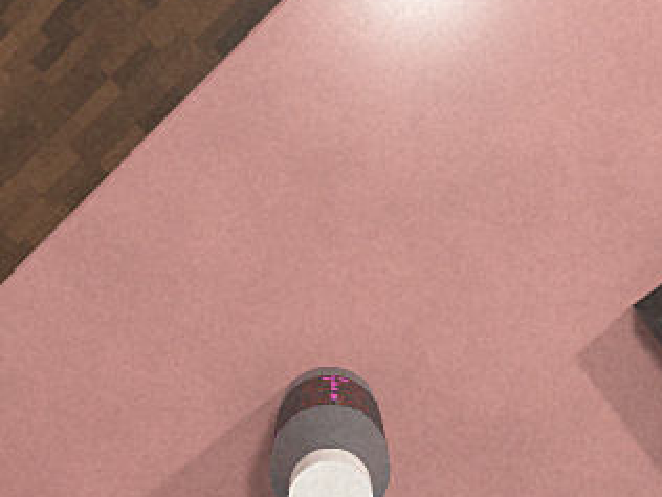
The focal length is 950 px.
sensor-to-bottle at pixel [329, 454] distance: 13.3 inches
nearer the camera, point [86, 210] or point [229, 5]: point [86, 210]
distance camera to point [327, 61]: 16.2 inches
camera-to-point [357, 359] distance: 16.8 inches
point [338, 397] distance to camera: 15.0 inches
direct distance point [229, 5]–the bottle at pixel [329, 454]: 42.3 inches
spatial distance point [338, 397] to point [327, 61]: 5.6 inches
